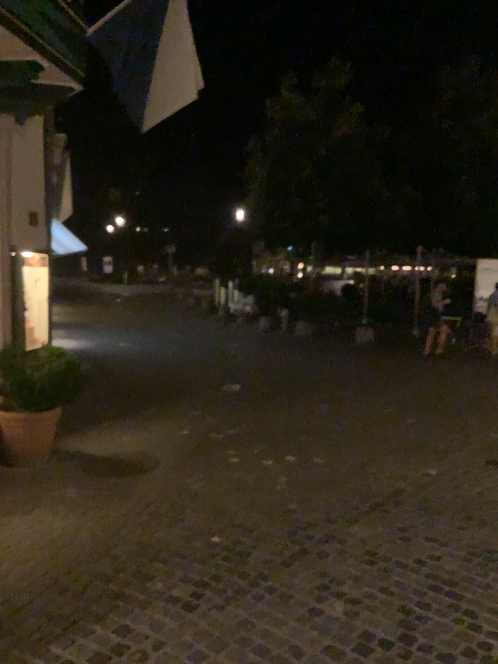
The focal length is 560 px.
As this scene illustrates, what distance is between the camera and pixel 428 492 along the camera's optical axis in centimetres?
441

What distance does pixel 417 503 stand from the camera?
419 centimetres

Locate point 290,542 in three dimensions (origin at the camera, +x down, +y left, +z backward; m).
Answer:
(1.36, -0.27, -3.49)

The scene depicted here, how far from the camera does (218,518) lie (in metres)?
3.81

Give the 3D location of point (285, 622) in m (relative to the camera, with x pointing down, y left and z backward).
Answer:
(1.41, -0.18, -2.66)

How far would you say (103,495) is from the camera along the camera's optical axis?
4.19 meters

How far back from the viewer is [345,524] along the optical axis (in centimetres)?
379

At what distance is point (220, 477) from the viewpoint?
4641mm

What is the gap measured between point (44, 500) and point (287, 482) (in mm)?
1866

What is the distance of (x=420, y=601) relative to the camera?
9.45 feet

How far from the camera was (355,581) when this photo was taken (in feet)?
10.0

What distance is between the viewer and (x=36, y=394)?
4664mm

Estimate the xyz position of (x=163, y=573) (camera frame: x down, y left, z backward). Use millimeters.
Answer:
(1368, 466, -3082)

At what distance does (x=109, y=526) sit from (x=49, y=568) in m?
0.58
